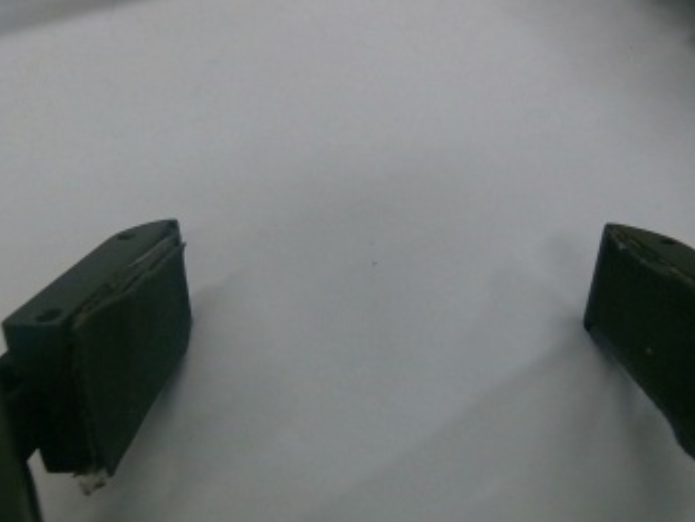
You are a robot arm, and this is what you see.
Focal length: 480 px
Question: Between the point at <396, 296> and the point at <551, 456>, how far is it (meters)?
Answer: I'd say 0.043 m.

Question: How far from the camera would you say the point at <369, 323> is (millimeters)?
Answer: Looks like 101 mm.

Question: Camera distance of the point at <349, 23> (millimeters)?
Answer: Depth: 163 mm.

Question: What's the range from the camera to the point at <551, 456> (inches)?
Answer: Its depth is about 3.4 in.

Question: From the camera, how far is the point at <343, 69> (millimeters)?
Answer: Around 149 mm.

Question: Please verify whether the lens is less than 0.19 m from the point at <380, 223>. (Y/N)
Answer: Y.

